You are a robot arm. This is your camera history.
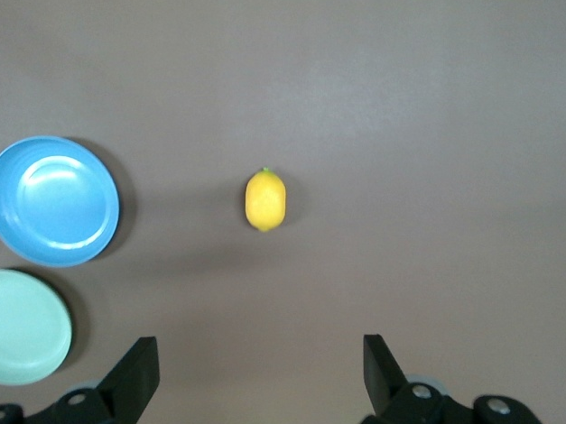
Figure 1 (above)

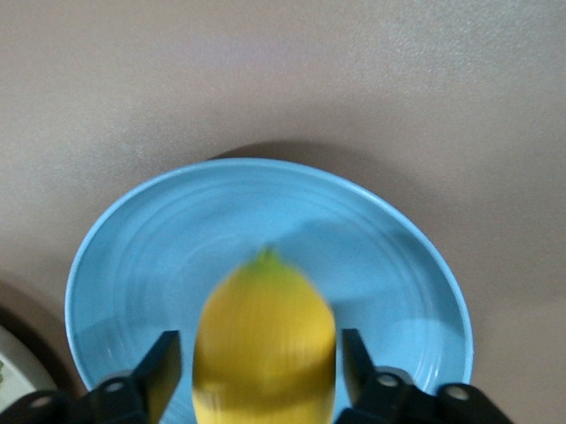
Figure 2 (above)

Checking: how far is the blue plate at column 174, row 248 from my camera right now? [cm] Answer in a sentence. The blue plate at column 174, row 248 sits about 18.8 cm away.
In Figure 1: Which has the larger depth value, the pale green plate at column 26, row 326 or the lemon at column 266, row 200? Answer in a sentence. The pale green plate is the more distant one.
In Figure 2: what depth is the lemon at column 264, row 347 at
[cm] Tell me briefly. Roughly 13.1 cm from the viewpoint.
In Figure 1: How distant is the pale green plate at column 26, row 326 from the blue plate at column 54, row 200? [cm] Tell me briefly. Close to 22.3 cm.
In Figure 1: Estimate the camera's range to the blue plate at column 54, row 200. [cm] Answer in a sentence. The camera is 54.6 cm from the blue plate at column 54, row 200.
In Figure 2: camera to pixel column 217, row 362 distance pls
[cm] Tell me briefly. Looks like 13.3 cm.
